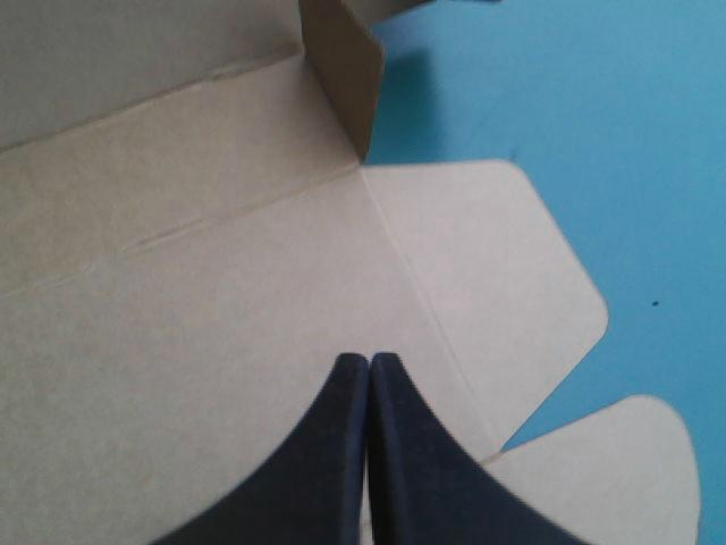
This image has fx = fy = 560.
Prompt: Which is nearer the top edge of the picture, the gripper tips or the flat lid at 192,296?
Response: The flat lid at 192,296 is nearer the top of the picture than the gripper tips.

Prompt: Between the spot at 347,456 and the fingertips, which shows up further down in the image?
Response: In the image, the spot at 347,456 appears further down.

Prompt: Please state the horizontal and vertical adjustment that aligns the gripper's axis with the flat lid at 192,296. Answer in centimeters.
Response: Move the gripper 9.9 centimeters left and 6.8 centimeters down.

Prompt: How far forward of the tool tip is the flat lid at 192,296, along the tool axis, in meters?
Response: Roughly 0.188 meters.

